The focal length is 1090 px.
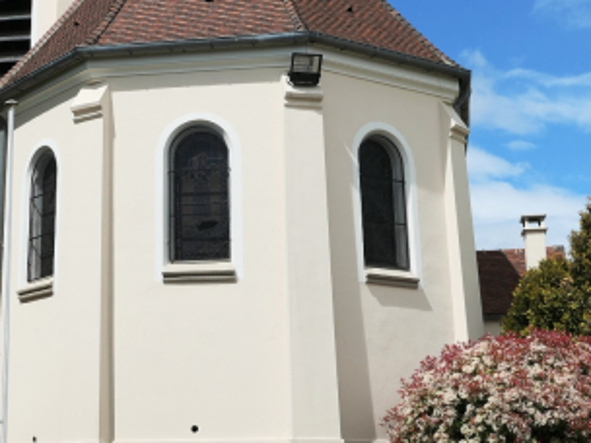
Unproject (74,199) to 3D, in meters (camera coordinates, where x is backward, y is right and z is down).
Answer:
(-16.17, -3.29, -0.34)

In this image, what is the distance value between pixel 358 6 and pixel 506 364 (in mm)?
6800

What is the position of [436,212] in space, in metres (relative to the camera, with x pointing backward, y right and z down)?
(-17.68, 2.28, -0.15)

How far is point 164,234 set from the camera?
15.9m

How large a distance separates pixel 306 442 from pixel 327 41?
19.0ft

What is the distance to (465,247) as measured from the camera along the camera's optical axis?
706 inches

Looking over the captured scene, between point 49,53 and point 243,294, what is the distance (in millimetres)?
6242

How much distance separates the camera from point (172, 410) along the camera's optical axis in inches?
608

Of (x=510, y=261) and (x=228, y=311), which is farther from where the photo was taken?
(x=510, y=261)

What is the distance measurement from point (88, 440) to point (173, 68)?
551 cm

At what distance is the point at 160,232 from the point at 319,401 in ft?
10.9

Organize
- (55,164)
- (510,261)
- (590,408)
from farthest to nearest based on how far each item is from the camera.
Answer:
(510,261) → (55,164) → (590,408)

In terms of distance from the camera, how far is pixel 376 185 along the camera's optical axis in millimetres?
17256

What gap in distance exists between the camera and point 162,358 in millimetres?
15550

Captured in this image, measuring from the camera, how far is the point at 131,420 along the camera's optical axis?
50.7 feet

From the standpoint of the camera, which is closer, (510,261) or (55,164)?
(55,164)

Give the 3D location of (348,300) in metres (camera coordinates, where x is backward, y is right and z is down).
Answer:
(-16.16, 0.78, 1.14)

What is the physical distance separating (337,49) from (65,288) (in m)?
5.45

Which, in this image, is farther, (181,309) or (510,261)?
(510,261)

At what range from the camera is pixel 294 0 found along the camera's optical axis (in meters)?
16.8

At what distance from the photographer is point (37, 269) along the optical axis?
17387 mm

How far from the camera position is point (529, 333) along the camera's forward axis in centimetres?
1591

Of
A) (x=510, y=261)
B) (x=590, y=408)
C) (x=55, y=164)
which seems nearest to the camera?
(x=590, y=408)
